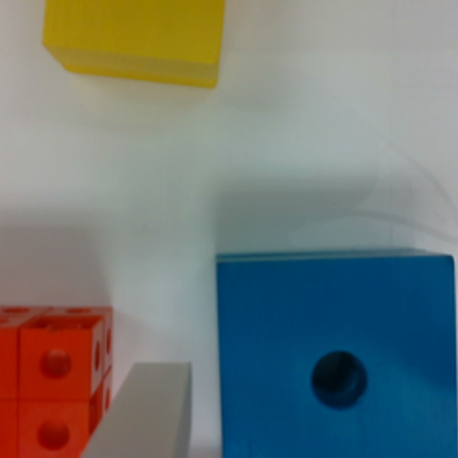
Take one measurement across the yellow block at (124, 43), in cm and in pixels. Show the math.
Actual size ~ 4.7 cm
Edges: (44, 43), (220, 43)
Size in pixels = 220 - 44 = 176 px
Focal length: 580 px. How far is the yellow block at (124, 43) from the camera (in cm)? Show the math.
Depth = focal length * actual size / size in pixels = 580 * 4.7 / 176 = 15.5 cm
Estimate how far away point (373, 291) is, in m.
0.161
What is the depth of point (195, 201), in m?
0.189
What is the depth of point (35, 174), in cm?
18.7
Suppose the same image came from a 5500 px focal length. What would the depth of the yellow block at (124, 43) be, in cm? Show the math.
Depth = focal length * actual size / size in pixels = 5500 * 4.7 / 176 = 146.9 cm
